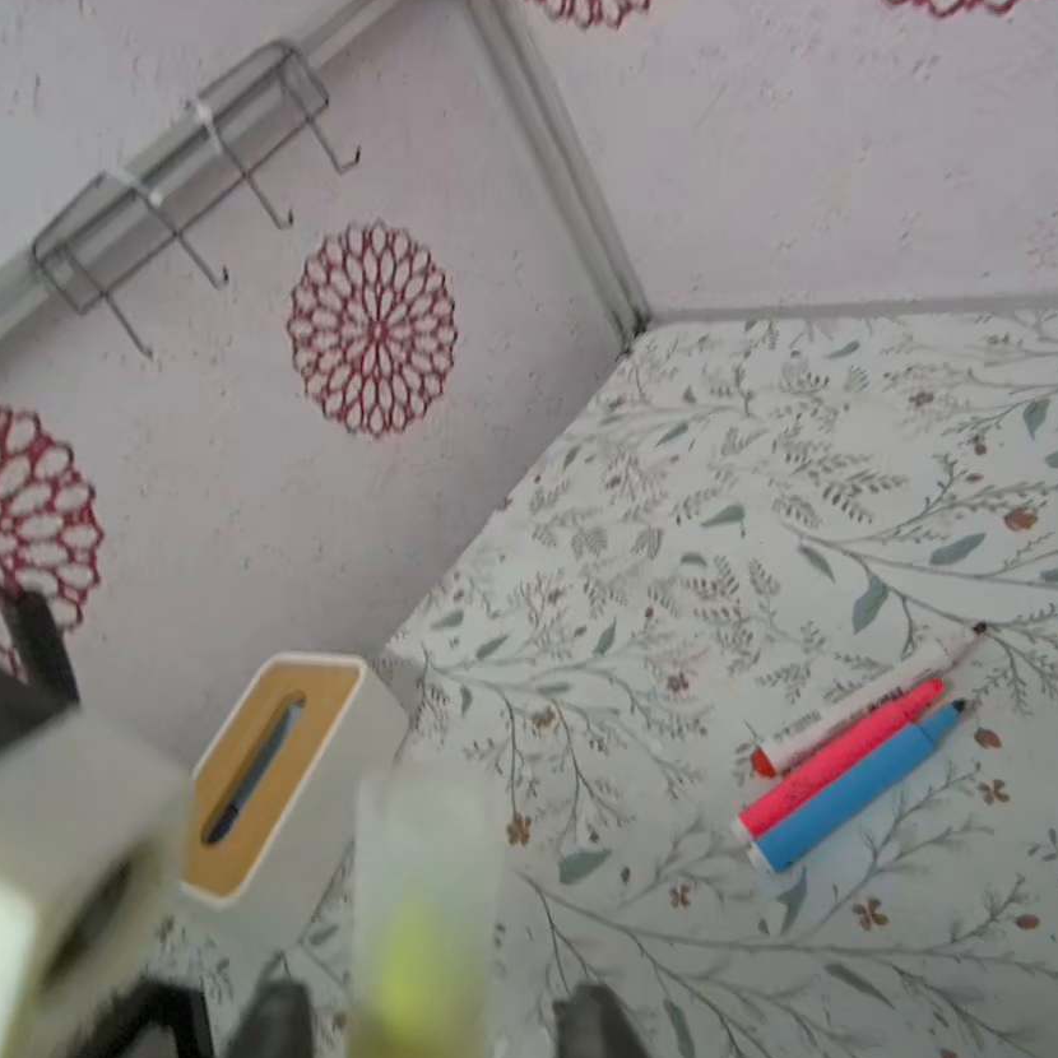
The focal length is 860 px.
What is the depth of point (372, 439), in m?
0.763
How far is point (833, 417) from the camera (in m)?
0.601
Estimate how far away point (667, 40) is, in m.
0.664
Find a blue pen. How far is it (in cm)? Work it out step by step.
Location: (881, 770)
Endpoints: (760, 862), (965, 708)
Size in pixels = √((965 - 760)² + (862 - 708)²) = 256 px
True size ≈ 11.9 cm
Depth = focal length × true size / size in pixels = 860 × 11.9 / 256 = 40.0 cm
